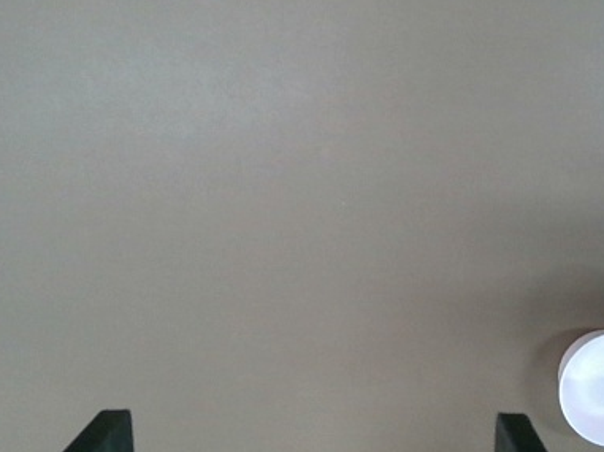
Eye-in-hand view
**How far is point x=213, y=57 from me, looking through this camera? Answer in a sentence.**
The depth is 62.4 centimetres.

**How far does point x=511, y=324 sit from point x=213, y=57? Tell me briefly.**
Around 40.8 centimetres, point to point.

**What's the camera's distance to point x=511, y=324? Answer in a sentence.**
I'd estimate 62.1 centimetres.

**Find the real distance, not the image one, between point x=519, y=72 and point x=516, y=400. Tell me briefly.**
Around 33.8 centimetres.

